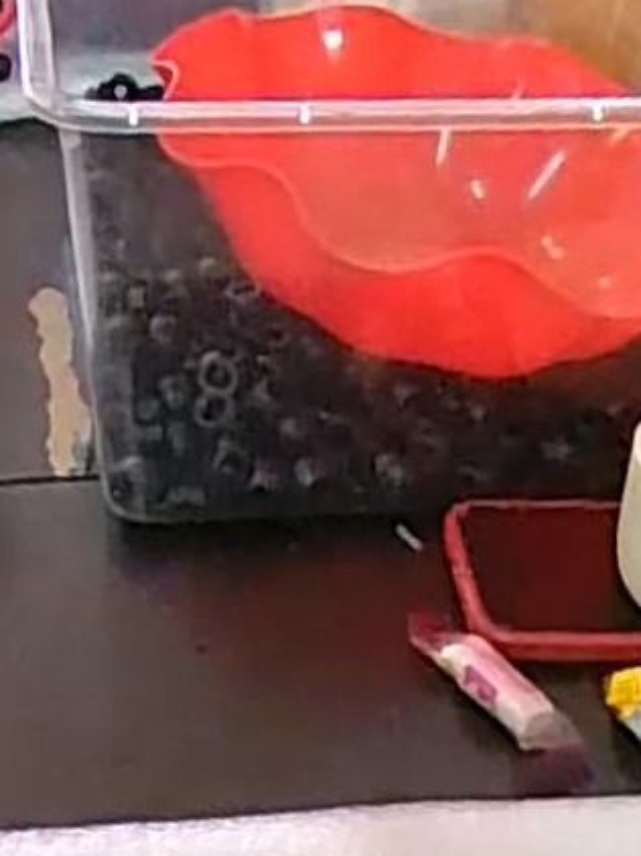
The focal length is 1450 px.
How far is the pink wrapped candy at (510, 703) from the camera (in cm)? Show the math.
Edges: (431, 615), (570, 793)
Physical size ~ 6.1 cm
Size in pixels = sqrt((570 - 431)**2 + (793 - 615)**2) = 226 px
Depth = focal length * physical size / size in pixels = 1450 * 6.1 / 226 = 39.1 cm
